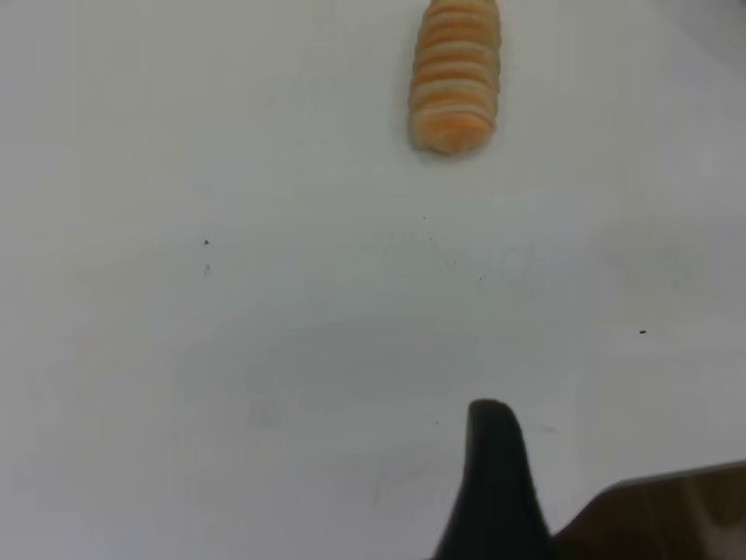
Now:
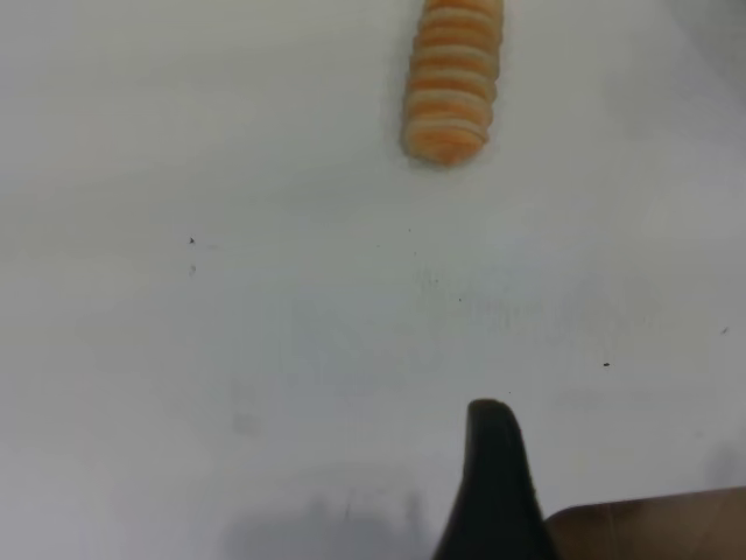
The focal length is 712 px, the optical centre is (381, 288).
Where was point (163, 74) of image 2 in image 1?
[180, 99]
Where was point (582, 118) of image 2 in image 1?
[587, 107]
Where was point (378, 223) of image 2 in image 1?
[392, 214]
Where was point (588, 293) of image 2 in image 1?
[612, 265]
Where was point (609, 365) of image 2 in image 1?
[644, 333]
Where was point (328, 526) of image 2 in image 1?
[356, 515]
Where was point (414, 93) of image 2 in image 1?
[418, 88]
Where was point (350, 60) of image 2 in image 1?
[356, 75]
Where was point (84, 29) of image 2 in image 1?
[106, 68]
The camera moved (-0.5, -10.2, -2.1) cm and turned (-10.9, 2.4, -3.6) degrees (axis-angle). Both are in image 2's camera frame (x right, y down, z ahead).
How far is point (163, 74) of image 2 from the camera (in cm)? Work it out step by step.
Match in image 1: (180, 99)
Lens distortion: small
Corrected for the turn = (180, 99) rotated by (10.9, -2.4, 3.6) degrees = (149, -74)
Shift in y = -74 − 74 = -148 px
Pixels from centre = -74 − 288 = -362 px
Depth = (focal length × move down − pixels from centre × move ahead) ÷ shift = (712 × (-10.2) − (-362) × (-2.1)) ÷ (-148) = (-7262.4 − 760.2) ÷ (-148) = -8022.6 ÷ (-148) = 54.2 cm
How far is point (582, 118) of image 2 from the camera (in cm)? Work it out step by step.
Match in image 1: (587, 107)
Lens distortion: small
Corrected for the turn = (587, 107) rotated by (10.9, -2.4, 3.6) degrees = (584, -30)
Shift in y = -30 − 118 = -148 px
Pixels from centre = -30 − 288 = -318 px
Depth = (focal length × move down − pixels from centre × move ahead) ÷ shift = (712 × (-10.2) − (-318) × (-2.1)) ÷ (-148) = (-7262.4 − 667.8) ÷ (-148) = -7930.2 ÷ (-148) = 53.6 cm
